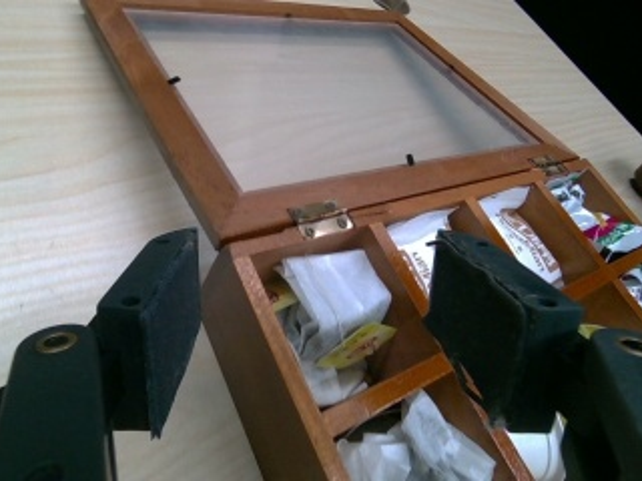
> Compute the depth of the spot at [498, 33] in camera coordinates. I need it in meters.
About 0.498 m.
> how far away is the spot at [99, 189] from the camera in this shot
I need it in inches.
About 7.5 in.
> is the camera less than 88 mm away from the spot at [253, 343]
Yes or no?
No.
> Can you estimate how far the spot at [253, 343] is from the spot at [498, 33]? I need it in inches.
About 19.4 in.
